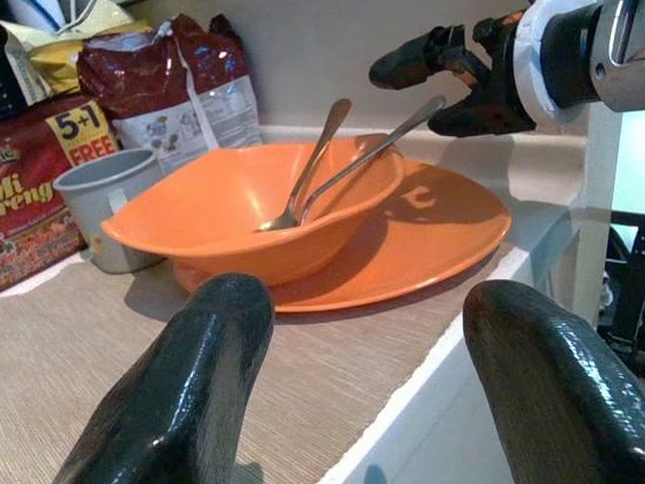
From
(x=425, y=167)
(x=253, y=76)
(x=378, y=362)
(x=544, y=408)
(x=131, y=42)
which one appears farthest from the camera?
(x=253, y=76)

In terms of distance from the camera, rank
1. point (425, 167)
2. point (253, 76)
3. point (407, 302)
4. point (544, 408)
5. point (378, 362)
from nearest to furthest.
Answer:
point (544, 408), point (378, 362), point (407, 302), point (425, 167), point (253, 76)

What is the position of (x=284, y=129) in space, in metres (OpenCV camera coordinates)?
(-0.044, -0.130, 0.560)

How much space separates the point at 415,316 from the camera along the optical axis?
0.267 metres

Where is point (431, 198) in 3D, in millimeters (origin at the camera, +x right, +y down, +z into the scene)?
(83, -33, 370)

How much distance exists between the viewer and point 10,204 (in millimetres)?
407

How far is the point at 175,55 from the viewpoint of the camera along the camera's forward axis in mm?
482

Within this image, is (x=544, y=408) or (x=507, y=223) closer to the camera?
(x=544, y=408)

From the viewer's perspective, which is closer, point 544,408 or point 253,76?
point 544,408

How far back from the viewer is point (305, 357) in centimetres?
25.6

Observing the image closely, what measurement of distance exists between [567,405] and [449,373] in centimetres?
18.8

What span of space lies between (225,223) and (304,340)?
0.134 metres

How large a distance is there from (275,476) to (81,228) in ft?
0.917

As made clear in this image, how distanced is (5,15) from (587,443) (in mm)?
723

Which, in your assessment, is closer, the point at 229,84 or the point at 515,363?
the point at 515,363

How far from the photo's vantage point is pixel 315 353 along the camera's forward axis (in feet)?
0.846

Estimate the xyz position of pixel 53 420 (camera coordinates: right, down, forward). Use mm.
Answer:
(-141, 94, 250)

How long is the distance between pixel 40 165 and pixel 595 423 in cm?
46.6

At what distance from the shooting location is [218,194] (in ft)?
1.244

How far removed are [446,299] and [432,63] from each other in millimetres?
143

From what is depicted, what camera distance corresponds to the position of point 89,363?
0.949 feet

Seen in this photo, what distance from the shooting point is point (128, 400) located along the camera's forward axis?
0.203 ft

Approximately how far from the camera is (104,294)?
37.0cm
